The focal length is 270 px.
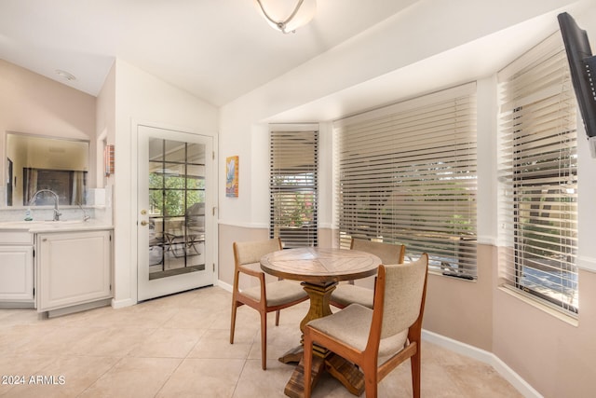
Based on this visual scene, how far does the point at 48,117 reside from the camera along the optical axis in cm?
363

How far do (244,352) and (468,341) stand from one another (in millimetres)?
1746

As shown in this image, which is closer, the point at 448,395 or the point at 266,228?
the point at 448,395

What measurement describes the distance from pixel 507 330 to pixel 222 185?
3300 millimetres

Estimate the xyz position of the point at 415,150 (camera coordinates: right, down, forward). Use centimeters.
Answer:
(106, -44, 243)

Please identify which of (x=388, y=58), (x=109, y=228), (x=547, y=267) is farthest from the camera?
(x=109, y=228)

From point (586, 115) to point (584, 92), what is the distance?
0.29ft

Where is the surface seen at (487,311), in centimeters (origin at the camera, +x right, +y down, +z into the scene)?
(141, 84, 201)

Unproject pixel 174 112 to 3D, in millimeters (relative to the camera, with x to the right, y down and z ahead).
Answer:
(-1552, -1089, 3398)

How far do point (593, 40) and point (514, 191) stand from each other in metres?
0.90

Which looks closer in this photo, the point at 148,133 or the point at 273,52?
the point at 273,52

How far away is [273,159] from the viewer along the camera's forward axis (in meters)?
3.31

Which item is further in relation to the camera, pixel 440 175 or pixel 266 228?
pixel 266 228

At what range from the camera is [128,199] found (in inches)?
121

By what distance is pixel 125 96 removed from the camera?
9.97 ft

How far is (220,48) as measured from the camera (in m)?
2.58

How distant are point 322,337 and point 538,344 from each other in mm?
1315

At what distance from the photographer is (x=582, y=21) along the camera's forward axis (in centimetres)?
136

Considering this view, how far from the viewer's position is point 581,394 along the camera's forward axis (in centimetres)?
136

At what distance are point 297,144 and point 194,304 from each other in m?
2.21

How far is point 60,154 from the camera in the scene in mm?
3697

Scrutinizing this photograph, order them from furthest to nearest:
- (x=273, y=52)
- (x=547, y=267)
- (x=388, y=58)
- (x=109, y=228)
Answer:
(x=109, y=228) → (x=273, y=52) → (x=388, y=58) → (x=547, y=267)

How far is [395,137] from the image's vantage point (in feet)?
8.46
